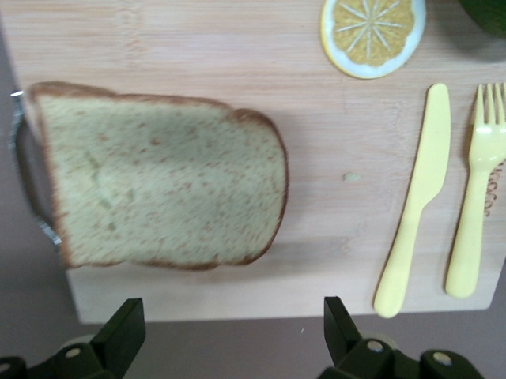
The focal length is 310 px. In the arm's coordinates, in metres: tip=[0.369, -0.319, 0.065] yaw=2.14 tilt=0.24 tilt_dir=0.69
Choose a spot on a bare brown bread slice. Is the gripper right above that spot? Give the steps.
Bare brown bread slice: at (166, 181)
Going straight down, the gripper lands at: (236, 250)
Gap right in the picture ≈ -0.044 m
Gap up in the picture ≈ 0.050 m
Picture right, in the arm's axes = (cos(yaw), sin(yaw)) = (cos(2.14), sin(2.14)) = (-0.539, 0.842)
Picture up, in the arm's axes = (-sin(yaw), cos(yaw)) = (-0.842, -0.539)
Move = gap right × picture right + gap up × picture up = -0.044 × (-0.539, 0.842) + 0.050 × (-0.842, -0.539) = (-0.018, -0.064) m
Goal = tip + move = (0.369, -0.319) + (-0.018, -0.064) = (0.351, -0.383) m
Distance to move = √((-0.018)² + (-0.064)²) = 0.066 m
Lined up (within 0.02 m)? 0.066 ≥ 0.02, so no
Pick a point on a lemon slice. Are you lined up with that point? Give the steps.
Lemon slice: at (369, 35)
Going straight down, the gripper lands at: (236, 250)
Gap right in the picture ≈ 0.080 m
Gap up in the picture ≈ 0.135 m
Picture right, in the arm's axes = (cos(yaw), sin(yaw)) = (cos(2.14), sin(2.14)) = (-0.539, 0.842)
Picture up, in the arm's axes = (-sin(yaw), cos(yaw)) = (-0.842, -0.539)
Move = gap right × picture right + gap up × picture up = 0.080 × (-0.539, 0.842) + 0.135 × (-0.842, -0.539) = (-0.157, -0.005) m
Goal = tip + move = (0.369, -0.319) + (-0.157, -0.005) = (0.212, -0.324) m
Distance to move = √((-0.157)² + (-0.005)²) = 0.157 m
Lined up (within 0.02 m)? 0.157 ≥ 0.02, so no
